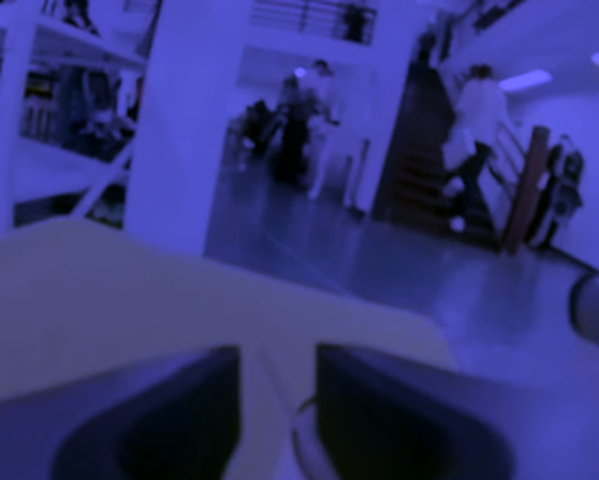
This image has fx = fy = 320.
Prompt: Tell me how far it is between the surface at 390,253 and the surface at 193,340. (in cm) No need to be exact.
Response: 188

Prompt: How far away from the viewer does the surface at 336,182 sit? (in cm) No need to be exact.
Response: 362

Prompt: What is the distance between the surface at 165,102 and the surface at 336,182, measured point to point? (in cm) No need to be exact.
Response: 288

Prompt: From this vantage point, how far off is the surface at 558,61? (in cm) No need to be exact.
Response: 332

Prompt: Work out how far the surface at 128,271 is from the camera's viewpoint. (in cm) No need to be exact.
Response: 40

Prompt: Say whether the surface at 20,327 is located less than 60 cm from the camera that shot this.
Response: Yes

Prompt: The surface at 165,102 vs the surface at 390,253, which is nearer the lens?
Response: surface at 165,102

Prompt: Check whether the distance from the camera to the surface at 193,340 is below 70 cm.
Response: Yes

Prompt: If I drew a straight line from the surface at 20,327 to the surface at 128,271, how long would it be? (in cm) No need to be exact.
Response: 16

